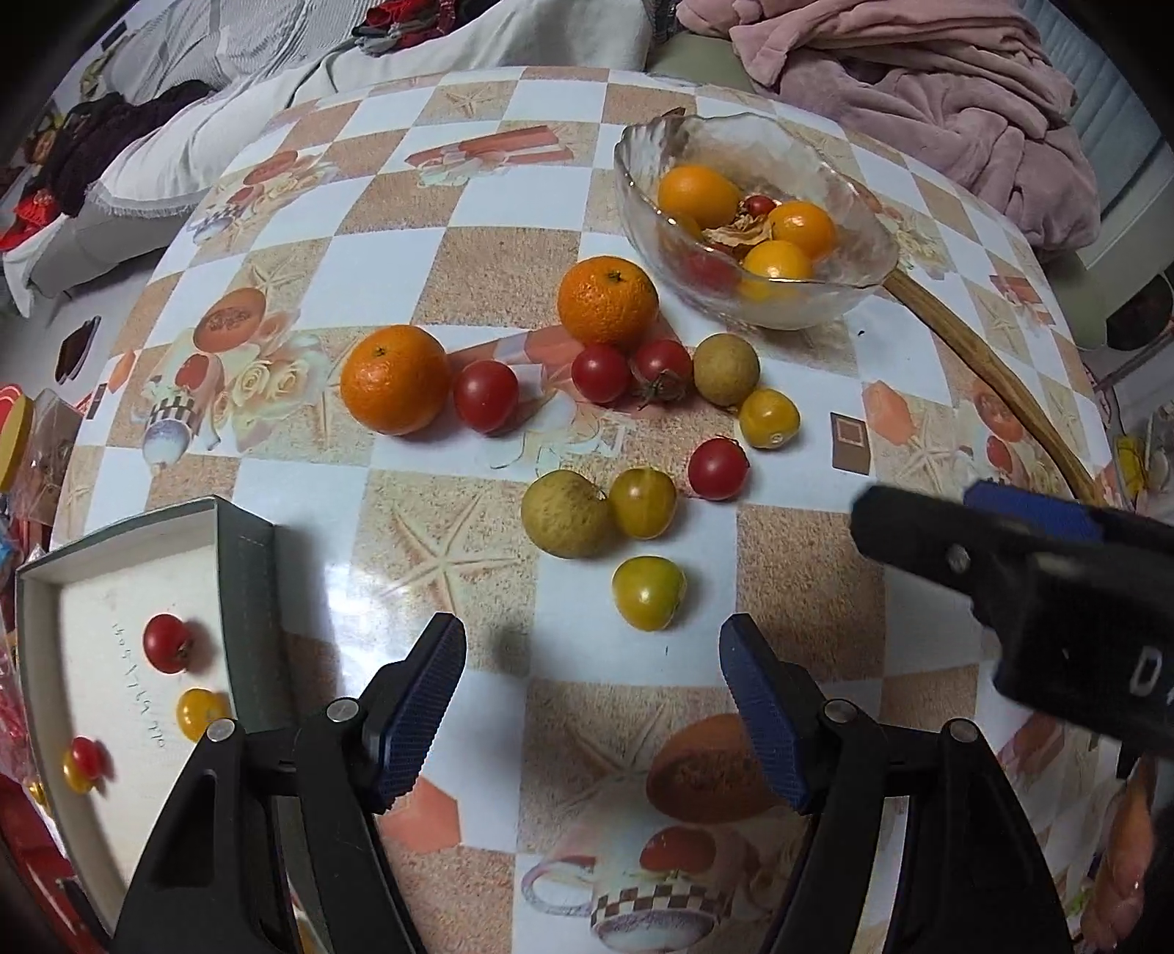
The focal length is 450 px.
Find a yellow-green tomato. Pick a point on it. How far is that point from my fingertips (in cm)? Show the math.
Where the fingertips would meet: at (590, 619), depth ≈ 13.1 cm
Yellow-green tomato: at (648, 591), depth ≈ 12.6 cm
Forward = object depth - fingertip depth = 12.6 - 13.1 = -0.5 cm
Right of the fingertips ≈ 1.6 cm
Down from the fingertips ≈ -0.9 cm
Total distance = sqrt(forward^2 + right^2 + down^2) = sqrt((-0.5)^2 + 1.6^2 + (-0.9)^2) = 1.9 cm
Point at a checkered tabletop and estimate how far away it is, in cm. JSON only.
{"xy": [412, 191], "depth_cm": 19.3}
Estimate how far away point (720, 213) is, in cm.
16.7
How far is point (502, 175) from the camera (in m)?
0.199
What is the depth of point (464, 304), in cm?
17.2
